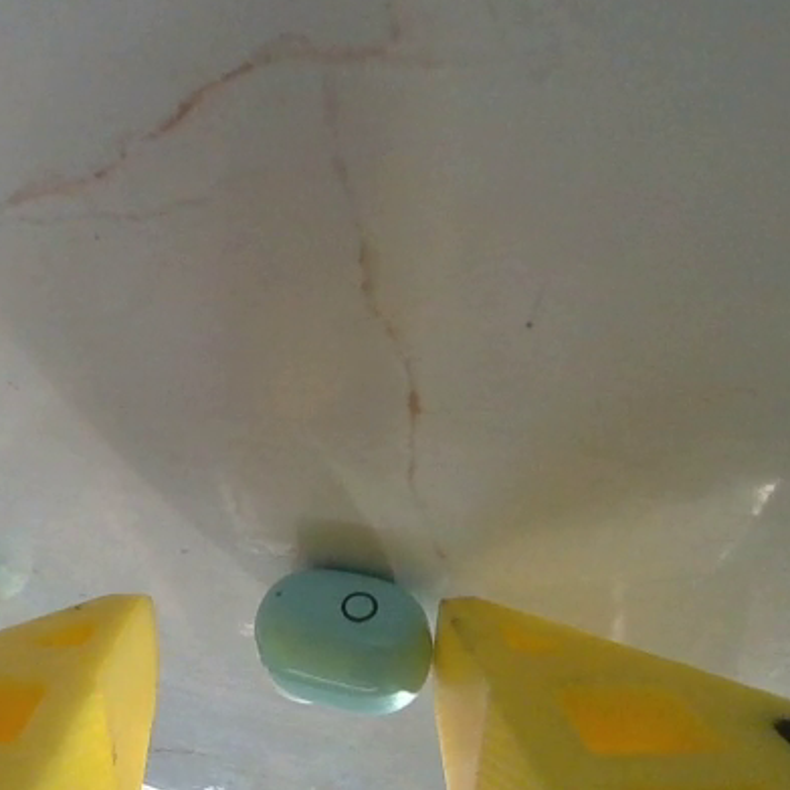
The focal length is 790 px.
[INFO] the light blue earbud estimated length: 2.2 centimetres
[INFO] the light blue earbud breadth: 1.5 centimetres
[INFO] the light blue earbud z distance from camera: 9.2 centimetres
